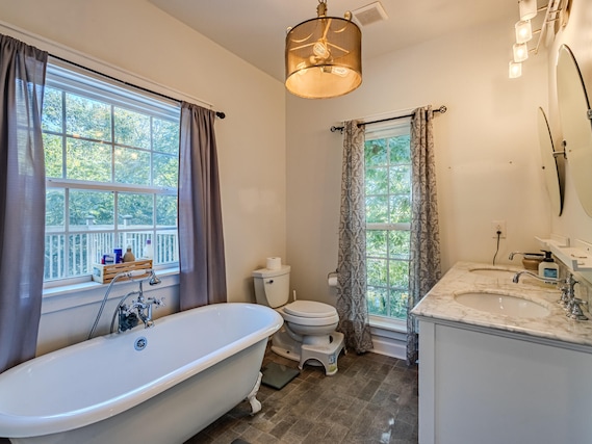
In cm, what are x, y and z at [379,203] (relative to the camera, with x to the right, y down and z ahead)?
(80, -18, 284)

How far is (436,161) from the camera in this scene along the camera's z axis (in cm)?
251

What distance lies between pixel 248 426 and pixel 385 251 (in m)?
1.84

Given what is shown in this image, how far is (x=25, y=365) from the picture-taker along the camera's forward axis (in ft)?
4.37

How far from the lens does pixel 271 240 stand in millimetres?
3140

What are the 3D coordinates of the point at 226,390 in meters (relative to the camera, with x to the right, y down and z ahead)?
(-0.39, 0.95, 1.64)

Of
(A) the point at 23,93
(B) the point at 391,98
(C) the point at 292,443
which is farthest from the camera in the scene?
(B) the point at 391,98

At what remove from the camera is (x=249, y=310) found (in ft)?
7.38

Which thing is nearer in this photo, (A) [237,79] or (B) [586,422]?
(B) [586,422]

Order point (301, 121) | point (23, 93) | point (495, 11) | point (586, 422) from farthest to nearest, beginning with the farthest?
point (301, 121) > point (495, 11) > point (23, 93) > point (586, 422)

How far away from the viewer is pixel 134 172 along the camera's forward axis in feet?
6.79

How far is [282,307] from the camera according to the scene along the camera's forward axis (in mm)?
2845

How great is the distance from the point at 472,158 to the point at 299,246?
1.82 meters

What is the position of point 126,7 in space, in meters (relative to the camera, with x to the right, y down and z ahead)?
(-1.11, -1.40, 1.90)

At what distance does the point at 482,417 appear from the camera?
1.21m

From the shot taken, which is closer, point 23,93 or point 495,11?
point 23,93

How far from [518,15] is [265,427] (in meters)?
3.37

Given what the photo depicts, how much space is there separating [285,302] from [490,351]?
1.97 m

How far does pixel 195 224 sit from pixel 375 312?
1902mm

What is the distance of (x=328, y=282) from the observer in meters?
3.01

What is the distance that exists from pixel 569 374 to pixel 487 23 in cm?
248

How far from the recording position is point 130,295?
6.27 feet

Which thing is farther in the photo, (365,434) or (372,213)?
(372,213)
